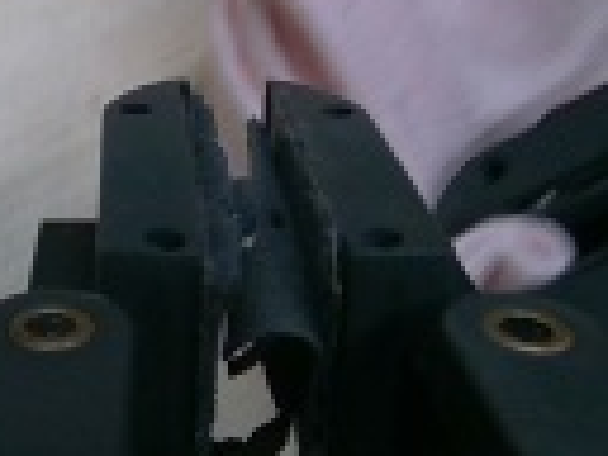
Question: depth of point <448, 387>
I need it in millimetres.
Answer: 62

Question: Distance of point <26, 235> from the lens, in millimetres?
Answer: 129

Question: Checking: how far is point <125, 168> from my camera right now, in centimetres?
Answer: 7.6

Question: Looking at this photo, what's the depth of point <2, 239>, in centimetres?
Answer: 12.7

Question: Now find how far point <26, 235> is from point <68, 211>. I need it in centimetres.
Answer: 0.7

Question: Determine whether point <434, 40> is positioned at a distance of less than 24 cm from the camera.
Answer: yes

